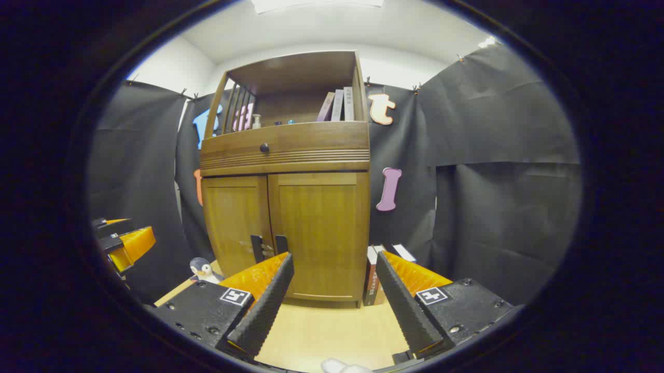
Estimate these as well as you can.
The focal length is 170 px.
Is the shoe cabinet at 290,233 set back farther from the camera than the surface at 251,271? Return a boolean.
True
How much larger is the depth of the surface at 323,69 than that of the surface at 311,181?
Around 13.7 cm
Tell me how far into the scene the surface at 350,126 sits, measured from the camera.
Around 42.4 cm
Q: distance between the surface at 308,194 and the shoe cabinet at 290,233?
Around 14.2 cm
